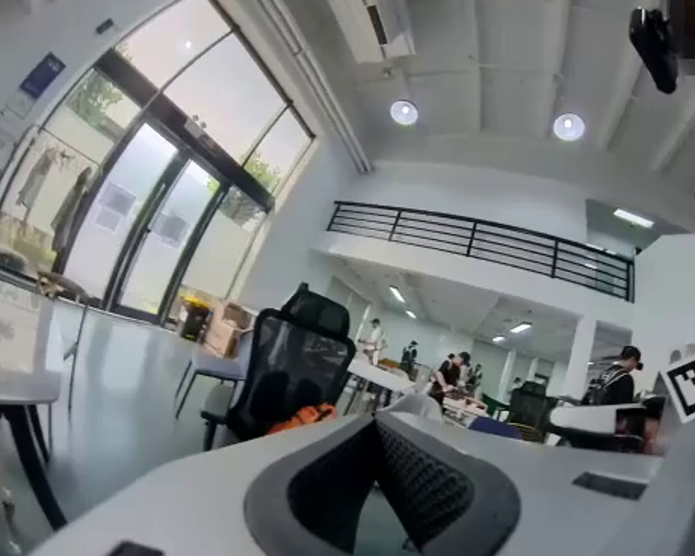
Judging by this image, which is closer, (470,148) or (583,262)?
(583,262)

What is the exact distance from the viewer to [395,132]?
519.5 centimetres

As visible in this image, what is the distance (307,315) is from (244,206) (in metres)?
3.483

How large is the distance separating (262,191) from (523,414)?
17.286 feet

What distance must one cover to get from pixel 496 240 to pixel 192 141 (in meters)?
5.093

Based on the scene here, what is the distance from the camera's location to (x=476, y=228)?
12.428 feet

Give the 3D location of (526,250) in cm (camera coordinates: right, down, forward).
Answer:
(309.6, -54.5, 328.0)

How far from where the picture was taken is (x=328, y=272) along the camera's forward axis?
18.990 feet

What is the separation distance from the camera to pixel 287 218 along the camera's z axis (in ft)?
14.240

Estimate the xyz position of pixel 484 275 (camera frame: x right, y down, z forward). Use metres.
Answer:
(2.244, -0.064, 3.366)

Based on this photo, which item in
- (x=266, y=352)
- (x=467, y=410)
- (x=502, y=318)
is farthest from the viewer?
(x=502, y=318)

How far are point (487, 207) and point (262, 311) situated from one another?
4.418 metres

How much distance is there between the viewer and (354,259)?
457.4 cm

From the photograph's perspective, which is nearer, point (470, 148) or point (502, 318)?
point (470, 148)

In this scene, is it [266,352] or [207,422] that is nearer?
[207,422]

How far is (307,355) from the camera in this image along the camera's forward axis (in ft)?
3.587

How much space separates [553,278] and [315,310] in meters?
3.913

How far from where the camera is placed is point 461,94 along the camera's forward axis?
3.576 metres

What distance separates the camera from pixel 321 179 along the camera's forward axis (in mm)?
4811

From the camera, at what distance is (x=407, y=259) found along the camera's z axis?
4.000 m

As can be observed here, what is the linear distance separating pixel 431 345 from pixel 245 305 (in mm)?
5464

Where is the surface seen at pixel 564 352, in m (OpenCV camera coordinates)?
(6.403, 2.160, 4.805)

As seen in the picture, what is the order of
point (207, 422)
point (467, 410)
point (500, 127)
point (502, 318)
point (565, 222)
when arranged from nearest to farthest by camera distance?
point (207, 422)
point (467, 410)
point (565, 222)
point (500, 127)
point (502, 318)
